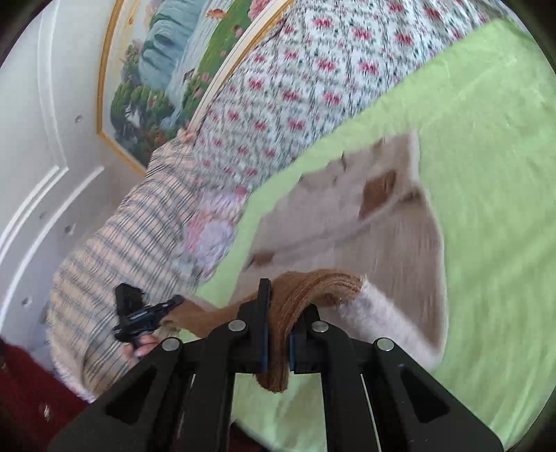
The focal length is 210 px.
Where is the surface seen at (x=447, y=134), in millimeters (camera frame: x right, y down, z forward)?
(268, -157, 232)

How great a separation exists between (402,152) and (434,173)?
0.263ft

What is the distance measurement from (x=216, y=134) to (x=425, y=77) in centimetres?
70.2

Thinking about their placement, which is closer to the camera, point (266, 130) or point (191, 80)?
point (266, 130)

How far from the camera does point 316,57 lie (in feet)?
1.379

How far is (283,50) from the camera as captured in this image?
17.27 inches

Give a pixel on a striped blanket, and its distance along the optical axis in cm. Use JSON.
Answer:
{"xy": [122, 261], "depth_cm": 66.0}

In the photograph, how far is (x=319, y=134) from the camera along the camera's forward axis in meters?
0.585

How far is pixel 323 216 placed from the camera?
41.2cm

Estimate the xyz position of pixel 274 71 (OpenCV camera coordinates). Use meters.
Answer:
(-0.004, -0.458, 0.482)

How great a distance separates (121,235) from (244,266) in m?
0.536

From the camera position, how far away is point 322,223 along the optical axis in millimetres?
394

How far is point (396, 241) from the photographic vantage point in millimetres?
219

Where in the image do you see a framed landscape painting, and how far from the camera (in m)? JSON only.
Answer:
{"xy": [167, 70], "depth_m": 0.752}

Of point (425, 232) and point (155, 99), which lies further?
point (155, 99)

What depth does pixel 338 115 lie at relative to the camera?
0.516m

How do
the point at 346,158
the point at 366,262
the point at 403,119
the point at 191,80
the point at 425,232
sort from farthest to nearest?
the point at 191,80 > the point at 346,158 > the point at 403,119 > the point at 366,262 > the point at 425,232

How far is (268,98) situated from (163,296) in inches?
30.46

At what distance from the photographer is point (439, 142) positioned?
0.798 ft
